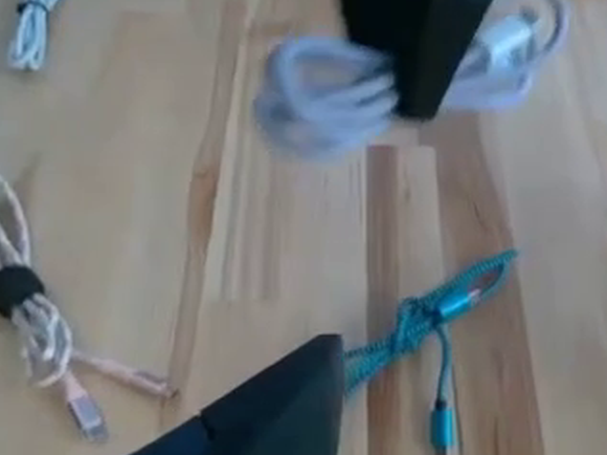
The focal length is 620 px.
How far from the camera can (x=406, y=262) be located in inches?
13.88

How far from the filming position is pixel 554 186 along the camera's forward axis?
379 millimetres

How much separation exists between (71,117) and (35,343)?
0.523 feet

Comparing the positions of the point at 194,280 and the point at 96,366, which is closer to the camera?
the point at 96,366

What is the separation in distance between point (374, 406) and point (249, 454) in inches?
9.93

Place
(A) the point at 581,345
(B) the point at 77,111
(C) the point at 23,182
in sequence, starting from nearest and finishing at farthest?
(A) the point at 581,345
(C) the point at 23,182
(B) the point at 77,111

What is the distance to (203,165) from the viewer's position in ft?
1.301

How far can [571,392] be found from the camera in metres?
0.304

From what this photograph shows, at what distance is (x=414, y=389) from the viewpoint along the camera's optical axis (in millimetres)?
311

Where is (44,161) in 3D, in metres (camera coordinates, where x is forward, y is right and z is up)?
(0.401, -0.146, 0.038)

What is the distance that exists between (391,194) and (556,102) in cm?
14.9

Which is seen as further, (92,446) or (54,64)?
(54,64)

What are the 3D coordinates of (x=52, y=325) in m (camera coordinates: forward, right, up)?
(0.319, -0.114, -0.047)

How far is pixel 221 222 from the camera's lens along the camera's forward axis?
1.223 ft

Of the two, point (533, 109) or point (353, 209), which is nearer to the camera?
point (353, 209)

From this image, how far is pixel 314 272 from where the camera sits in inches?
13.86

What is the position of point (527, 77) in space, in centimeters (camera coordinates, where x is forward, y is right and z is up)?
(19.4, 7.3, 5.0)

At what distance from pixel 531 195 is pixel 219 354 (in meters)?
0.209

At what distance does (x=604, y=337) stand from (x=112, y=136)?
0.317 meters

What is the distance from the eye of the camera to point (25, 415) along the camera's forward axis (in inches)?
12.44

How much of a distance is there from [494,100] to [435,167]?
0.210 meters

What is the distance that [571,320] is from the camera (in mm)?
327

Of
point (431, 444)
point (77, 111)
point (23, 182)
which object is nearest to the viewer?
point (431, 444)
